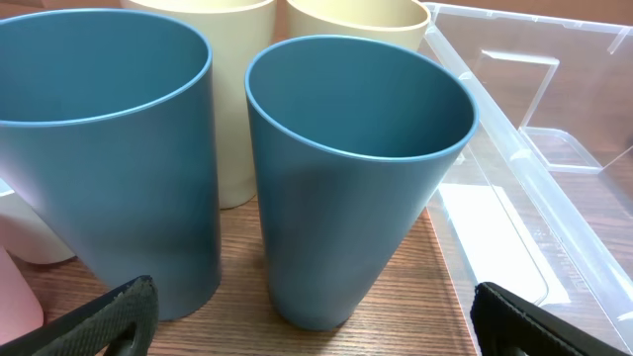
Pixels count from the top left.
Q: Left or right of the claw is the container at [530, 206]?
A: right
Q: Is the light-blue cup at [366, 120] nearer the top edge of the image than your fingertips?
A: yes
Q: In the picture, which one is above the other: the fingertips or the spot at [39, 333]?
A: the fingertips
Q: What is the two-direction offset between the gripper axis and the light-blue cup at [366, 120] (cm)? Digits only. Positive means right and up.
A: (2.7, 2.3)
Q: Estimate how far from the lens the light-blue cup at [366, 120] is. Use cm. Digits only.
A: 17.9
